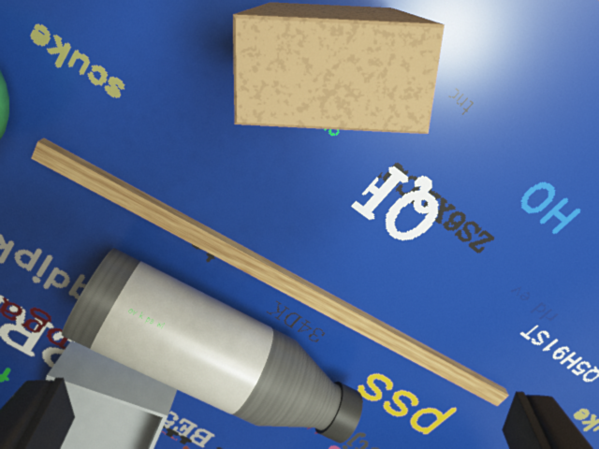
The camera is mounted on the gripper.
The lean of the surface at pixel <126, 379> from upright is 0°.
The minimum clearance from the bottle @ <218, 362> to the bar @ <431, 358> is 2.0 centimeters.
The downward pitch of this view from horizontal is 64°.
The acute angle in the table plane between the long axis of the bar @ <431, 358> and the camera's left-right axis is 31°.
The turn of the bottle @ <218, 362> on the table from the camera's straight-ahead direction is 64°.
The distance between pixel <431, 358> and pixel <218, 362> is 12.4 centimeters.
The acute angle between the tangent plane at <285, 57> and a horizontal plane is 0°.
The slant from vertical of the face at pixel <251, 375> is 56°.
